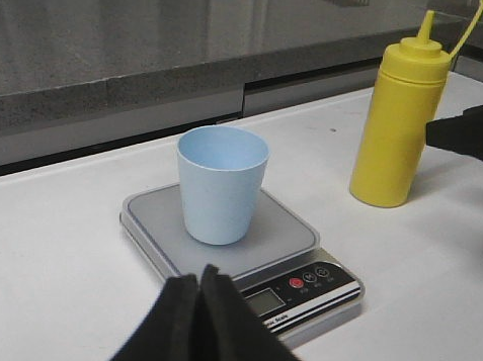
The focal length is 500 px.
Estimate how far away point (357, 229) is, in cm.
51.8
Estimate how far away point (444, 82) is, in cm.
48.0
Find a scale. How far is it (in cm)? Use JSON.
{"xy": [299, 289], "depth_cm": 40.9}
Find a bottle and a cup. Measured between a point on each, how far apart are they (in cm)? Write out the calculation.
Bottle: at (413, 70), depth: about 46.8 cm
Cup: at (222, 158), depth: about 44.4 cm
Difference in the image plane: about 19.9 cm
Depth difference = 46.8 - 44.4 = 2.4 cm
Distance = sqrt(difference in the image plane^2 + depth difference^2) = sqrt(19.9^2 + 2.4^2) = 20.0 cm
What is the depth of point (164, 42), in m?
0.716
